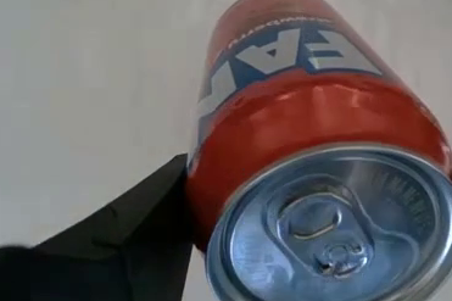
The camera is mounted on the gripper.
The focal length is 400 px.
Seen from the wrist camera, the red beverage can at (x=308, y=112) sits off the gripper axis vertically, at 3.0 cm up.
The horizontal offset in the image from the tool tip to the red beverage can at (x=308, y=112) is 0.6 cm left.
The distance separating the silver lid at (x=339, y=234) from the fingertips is 3.3 cm.
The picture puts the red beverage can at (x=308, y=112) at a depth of 7.1 cm.
